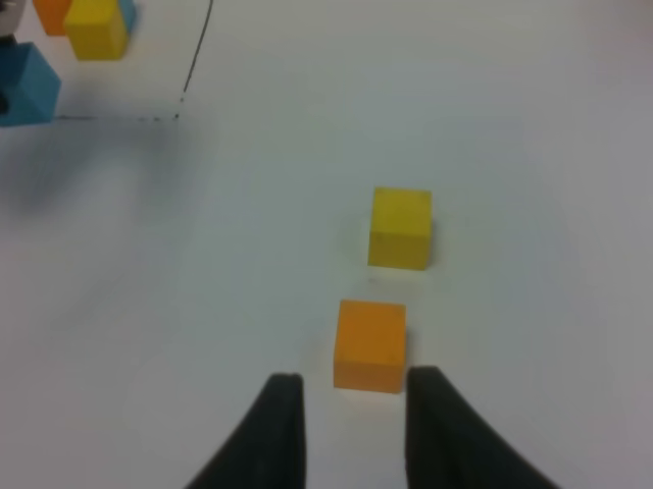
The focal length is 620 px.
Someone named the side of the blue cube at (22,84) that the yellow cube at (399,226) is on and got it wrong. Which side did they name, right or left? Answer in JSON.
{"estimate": "left"}
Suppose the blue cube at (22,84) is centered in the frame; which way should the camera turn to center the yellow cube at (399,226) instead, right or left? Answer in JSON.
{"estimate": "right"}
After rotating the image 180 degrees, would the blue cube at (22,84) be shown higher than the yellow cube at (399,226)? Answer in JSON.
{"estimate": "no"}
